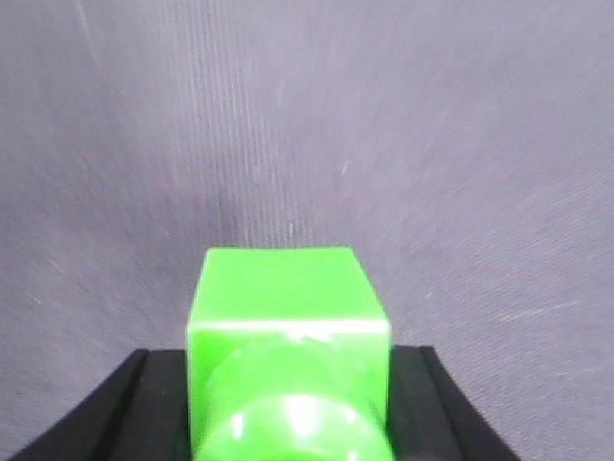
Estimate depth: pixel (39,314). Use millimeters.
213 millimeters
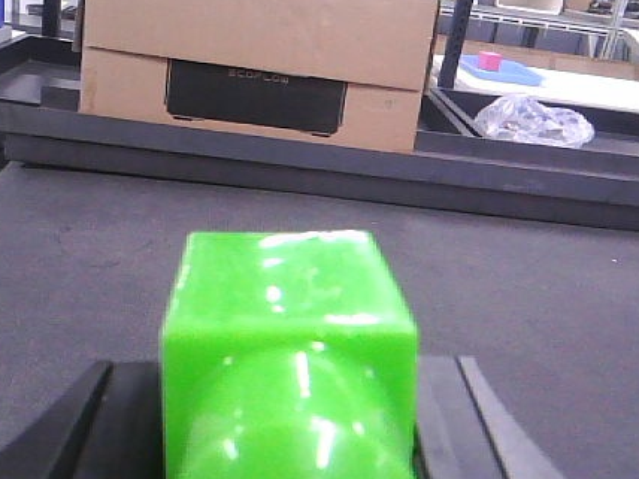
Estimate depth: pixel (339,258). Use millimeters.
106 millimeters
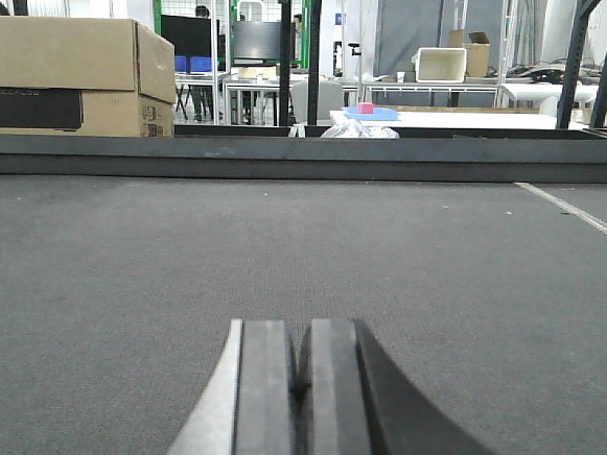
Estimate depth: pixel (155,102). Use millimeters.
1029 millimeters
